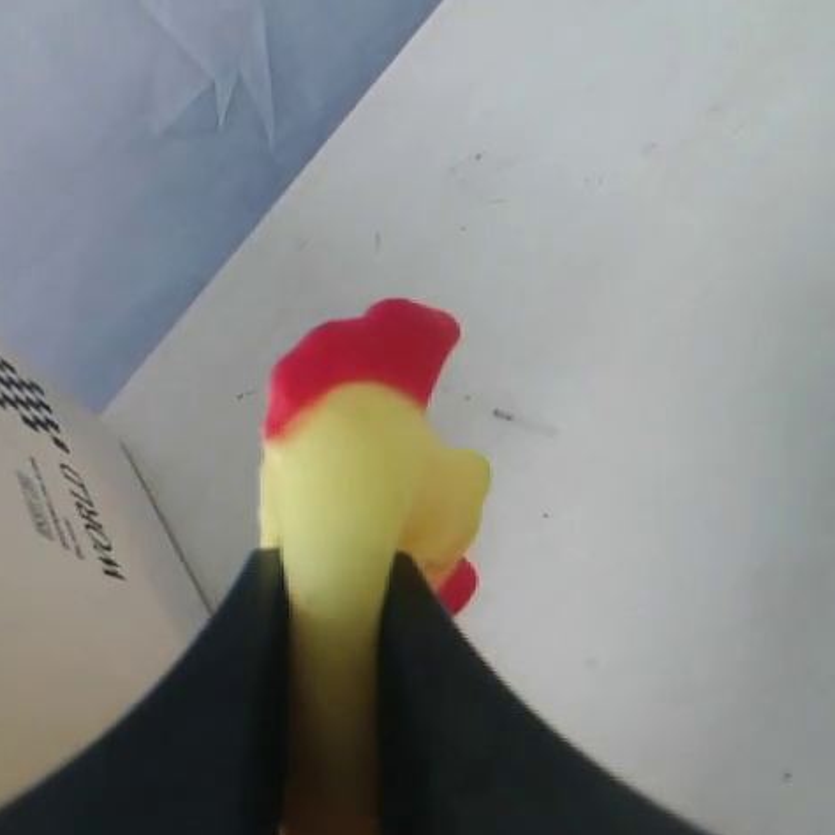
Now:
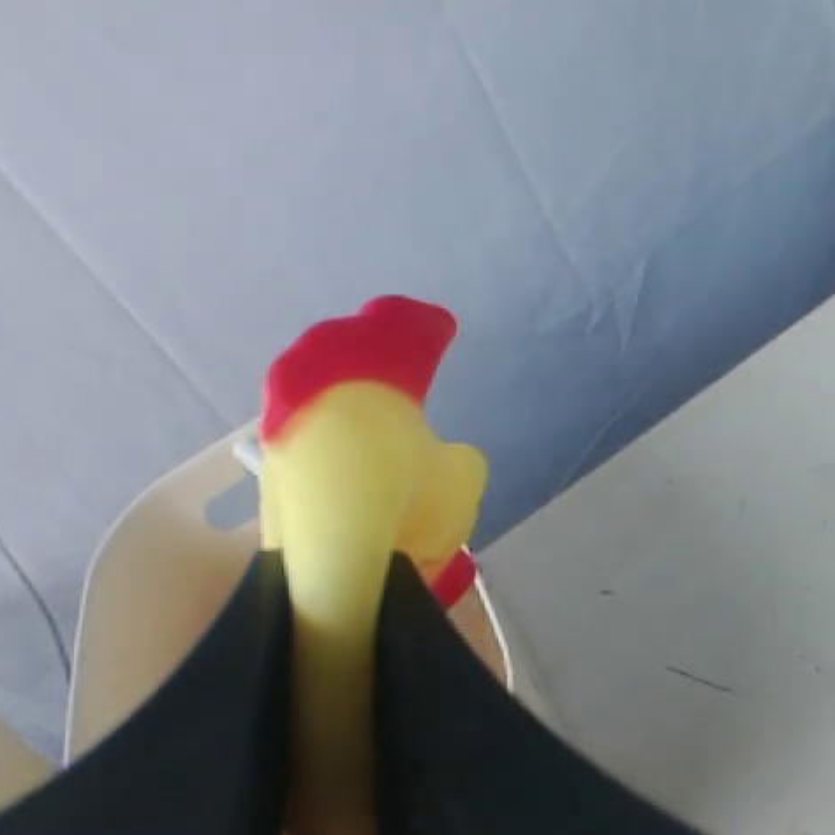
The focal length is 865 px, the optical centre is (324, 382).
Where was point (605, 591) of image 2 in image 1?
[243, 393]
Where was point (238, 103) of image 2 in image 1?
out of view
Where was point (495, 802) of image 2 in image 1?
on the gripper
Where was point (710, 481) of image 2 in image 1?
[344, 228]
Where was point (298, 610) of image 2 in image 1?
moved
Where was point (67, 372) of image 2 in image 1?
out of view
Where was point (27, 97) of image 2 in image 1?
out of view
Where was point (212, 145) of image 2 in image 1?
out of view
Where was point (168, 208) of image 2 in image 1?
out of view
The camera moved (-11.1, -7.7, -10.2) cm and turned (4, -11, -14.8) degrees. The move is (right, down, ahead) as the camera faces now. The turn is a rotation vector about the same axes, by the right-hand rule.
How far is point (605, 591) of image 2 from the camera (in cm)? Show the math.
Same point in image 1: (243, 393)
Lens distortion: small
Corrected for the turn = (243, 393) rotated by (-4, 11, 14.8) degrees = (400, 453)
Shift in x = 400 - 605 = -205 px
Pixels from centre = 400 - 324 = 76 px
Depth = (focal length * move right - pixels from centre * move ahead) / shift = (865 * (-11.1) - 76 * (-10.2)) / (-205) = (-9601.5 - (-775.2)) / (-205) = -8826.3 / (-205) = 43.1 cm
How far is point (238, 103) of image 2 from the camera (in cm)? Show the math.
Same point in image 1: out of view, so can't triangulate
Depth by eye ~ 47.6 cm
